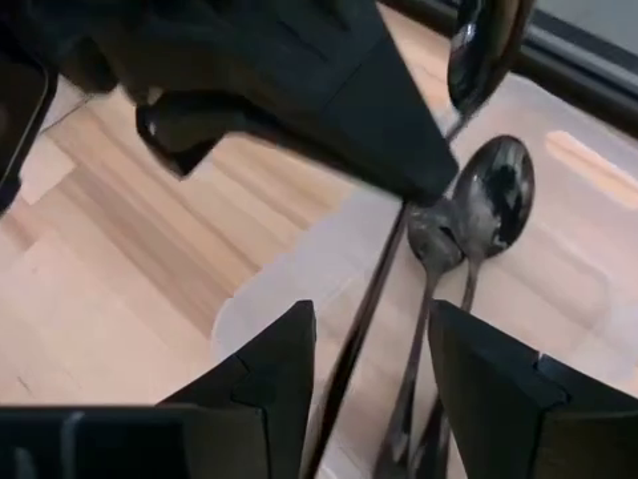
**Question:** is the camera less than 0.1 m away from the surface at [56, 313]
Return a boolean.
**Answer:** False

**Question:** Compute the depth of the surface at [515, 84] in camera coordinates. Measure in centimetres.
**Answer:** Its depth is about 30.7 cm.

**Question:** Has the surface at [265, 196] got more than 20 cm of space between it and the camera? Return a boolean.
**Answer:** True

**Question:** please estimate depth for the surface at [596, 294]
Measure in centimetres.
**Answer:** Looks like 24.5 cm.

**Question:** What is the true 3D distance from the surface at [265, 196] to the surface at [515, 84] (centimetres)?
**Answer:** Just about 19.8 cm.

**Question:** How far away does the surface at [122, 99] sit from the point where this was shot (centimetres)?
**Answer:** It's about 34.1 cm away.

